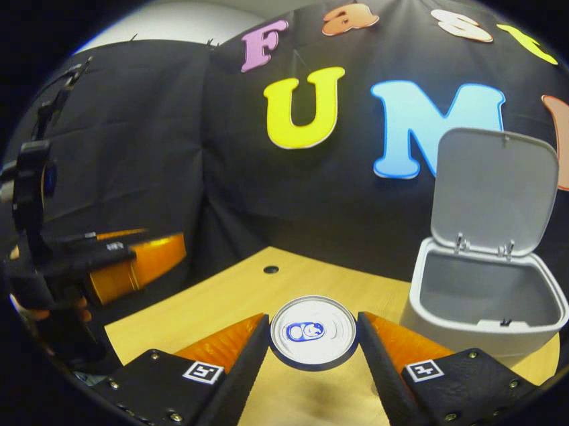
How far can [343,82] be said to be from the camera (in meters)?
0.482

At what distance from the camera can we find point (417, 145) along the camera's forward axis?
0.408 meters

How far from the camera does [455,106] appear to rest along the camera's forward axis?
1.016ft

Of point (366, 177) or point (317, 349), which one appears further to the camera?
point (366, 177)

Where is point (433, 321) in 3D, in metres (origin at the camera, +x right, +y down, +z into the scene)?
(0.117, 0.100, 0.121)

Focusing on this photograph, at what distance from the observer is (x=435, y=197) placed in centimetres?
24.7

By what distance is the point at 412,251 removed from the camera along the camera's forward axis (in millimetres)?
503

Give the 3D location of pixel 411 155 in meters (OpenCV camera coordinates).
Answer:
(0.291, -0.161, 0.424)

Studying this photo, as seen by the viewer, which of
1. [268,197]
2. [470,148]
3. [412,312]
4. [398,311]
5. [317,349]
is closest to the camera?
[317,349]

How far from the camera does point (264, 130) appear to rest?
70.0 centimetres

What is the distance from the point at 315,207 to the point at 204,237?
0.705 metres

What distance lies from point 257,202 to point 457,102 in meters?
0.754

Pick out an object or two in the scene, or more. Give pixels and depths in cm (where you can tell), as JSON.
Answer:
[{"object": "pop can", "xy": [313, 331], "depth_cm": 12.0}, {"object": "open garbage bin", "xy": [488, 326]}]

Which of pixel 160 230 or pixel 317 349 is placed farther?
pixel 160 230

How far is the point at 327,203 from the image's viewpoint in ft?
2.082

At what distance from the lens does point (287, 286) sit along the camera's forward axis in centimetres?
62.1

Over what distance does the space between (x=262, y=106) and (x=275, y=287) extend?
0.692m

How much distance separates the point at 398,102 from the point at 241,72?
654mm
